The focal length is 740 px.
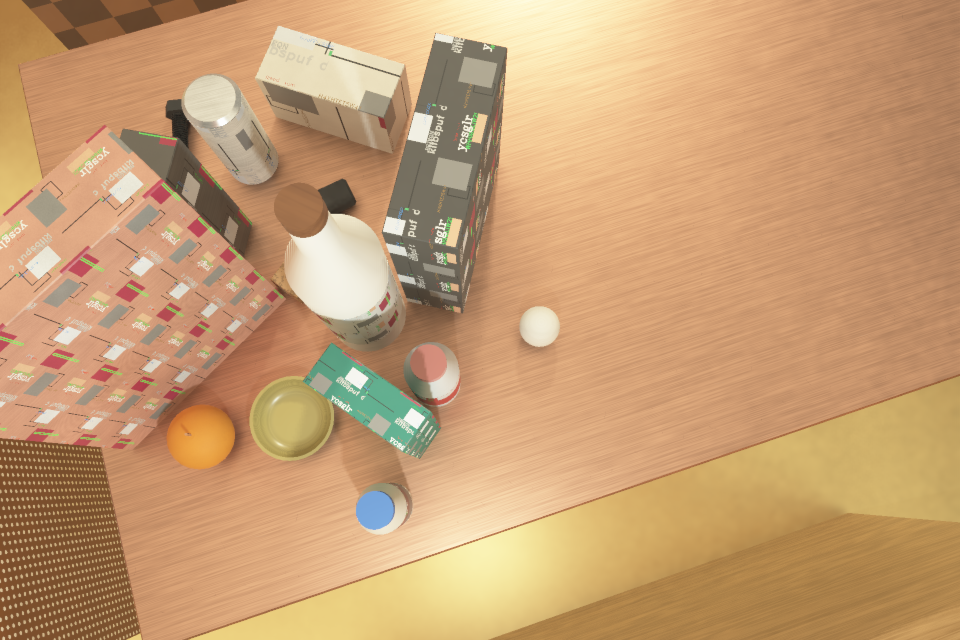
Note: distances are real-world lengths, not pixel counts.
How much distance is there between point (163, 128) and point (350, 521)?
1.506 ft

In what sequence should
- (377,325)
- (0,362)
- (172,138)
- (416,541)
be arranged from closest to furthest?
(0,362) → (172,138) → (377,325) → (416,541)

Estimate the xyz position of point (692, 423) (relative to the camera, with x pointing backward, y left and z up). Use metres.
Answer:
(-0.722, -0.209, -0.102)

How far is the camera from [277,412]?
2.354 feet

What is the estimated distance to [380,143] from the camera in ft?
2.506

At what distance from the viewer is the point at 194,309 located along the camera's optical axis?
60.5 centimetres

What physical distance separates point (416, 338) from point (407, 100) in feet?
0.821

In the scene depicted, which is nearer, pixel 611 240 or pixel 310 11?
pixel 611 240

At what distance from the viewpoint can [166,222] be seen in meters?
0.486

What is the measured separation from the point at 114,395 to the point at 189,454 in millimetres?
92

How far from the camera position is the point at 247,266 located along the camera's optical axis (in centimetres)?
62.5

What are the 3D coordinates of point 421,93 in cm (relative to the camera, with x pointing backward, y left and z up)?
(-56.3, 4.5, 17.3)

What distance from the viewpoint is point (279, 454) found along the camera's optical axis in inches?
27.49

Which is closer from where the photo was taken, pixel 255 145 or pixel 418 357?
pixel 418 357

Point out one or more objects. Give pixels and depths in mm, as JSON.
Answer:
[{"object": "box", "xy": [447, 172], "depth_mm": 549}, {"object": "bowl", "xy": [290, 419], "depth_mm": 716}]

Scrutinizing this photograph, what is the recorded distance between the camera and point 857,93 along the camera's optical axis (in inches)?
31.47

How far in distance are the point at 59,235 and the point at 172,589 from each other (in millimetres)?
388

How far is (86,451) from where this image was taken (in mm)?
1271
